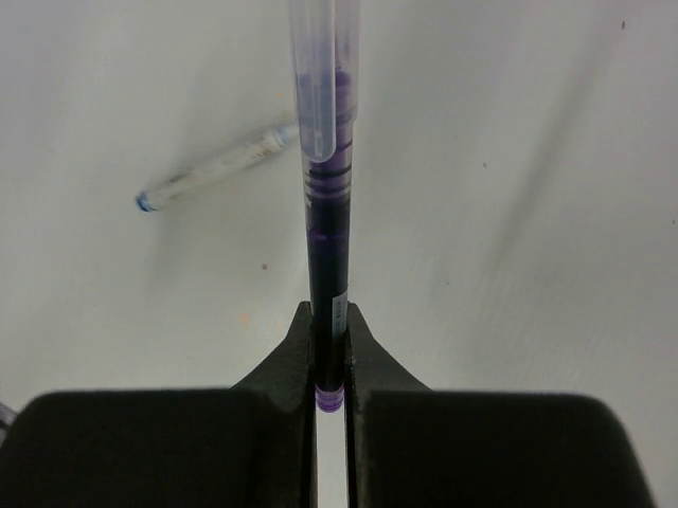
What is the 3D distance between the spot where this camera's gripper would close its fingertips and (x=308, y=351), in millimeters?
49

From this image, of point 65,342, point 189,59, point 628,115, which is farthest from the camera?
point 65,342

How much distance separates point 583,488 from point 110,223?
0.339 m

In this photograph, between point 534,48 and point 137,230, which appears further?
point 137,230

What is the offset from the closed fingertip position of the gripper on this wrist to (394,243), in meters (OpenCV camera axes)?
(0.037, -0.028, 0.106)

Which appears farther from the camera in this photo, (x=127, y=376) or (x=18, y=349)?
(x=18, y=349)

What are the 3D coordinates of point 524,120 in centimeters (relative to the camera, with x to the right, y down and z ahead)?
(10.6, -7.6, 23.1)

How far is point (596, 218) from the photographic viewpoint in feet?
0.739

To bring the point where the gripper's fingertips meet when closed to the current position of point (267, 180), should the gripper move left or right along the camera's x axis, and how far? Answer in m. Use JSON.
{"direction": "left", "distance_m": 0.044}

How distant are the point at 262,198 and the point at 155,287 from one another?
0.353ft

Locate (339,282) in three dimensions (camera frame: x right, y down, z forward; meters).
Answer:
(0.001, 0.007, 0.102)

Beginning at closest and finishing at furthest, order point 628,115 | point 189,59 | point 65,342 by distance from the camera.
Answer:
point 628,115 → point 189,59 → point 65,342

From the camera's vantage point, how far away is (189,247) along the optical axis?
29.3 centimetres

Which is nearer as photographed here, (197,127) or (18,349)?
(197,127)

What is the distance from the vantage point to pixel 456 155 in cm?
24.2

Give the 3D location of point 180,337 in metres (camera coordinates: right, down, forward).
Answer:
(-0.114, 0.060, 0.301)

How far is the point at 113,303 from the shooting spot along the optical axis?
314 mm

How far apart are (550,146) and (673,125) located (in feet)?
0.192

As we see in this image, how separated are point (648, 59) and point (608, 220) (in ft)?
0.279

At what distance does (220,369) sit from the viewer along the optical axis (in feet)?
0.966

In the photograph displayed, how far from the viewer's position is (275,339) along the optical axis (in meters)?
0.281

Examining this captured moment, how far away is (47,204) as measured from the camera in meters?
0.324

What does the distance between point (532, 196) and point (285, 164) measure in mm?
151

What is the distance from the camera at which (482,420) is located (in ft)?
0.107

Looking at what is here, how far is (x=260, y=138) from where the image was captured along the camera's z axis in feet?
0.881

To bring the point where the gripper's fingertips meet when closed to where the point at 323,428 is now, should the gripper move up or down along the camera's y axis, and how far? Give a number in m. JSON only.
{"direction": "down", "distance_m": 0.096}

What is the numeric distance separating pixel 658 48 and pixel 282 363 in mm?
252
